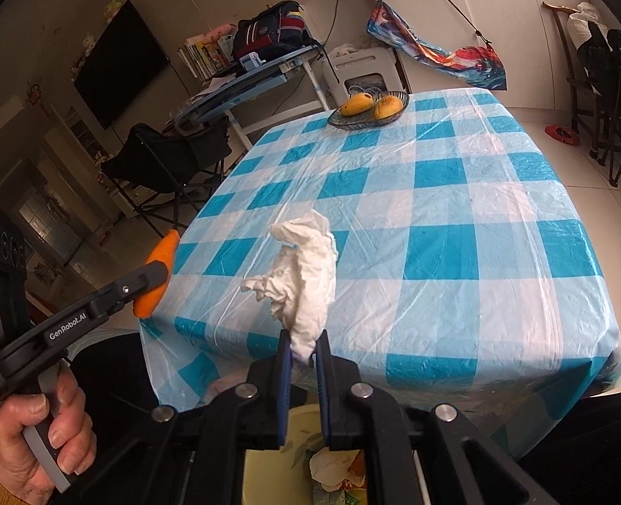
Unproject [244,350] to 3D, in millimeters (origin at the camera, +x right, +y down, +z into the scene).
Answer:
(-53, 78, 202)

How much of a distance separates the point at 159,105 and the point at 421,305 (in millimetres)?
2343

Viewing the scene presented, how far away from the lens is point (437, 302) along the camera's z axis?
155mm

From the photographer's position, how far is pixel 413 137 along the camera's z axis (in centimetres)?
31.6

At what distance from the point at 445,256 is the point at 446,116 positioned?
0.893 ft

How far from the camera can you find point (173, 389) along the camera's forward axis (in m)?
0.300

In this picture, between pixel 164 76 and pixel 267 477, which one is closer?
pixel 267 477

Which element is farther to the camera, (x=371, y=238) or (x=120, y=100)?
(x=120, y=100)

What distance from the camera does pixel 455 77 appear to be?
87.1cm

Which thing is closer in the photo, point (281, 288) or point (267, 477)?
point (281, 288)

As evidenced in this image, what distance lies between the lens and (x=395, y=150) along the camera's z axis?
0.310 m

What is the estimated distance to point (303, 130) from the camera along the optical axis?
49.0 cm

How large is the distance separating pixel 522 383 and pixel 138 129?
3.900 feet

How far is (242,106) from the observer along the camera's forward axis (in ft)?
5.070

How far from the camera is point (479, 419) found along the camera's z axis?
17.8 centimetres

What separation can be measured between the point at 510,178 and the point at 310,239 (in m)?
0.213

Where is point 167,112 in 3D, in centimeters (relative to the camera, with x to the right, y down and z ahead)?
(-112.3, -114.1, 173.0)

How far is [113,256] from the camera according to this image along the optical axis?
2130mm

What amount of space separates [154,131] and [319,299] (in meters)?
1.090

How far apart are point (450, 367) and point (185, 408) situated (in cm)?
34.0

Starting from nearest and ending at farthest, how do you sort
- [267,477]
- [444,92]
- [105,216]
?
[267,477], [444,92], [105,216]

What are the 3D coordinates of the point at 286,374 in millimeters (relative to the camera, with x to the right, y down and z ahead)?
(-8, 41, 84)

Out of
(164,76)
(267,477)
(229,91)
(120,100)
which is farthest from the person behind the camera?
(120,100)
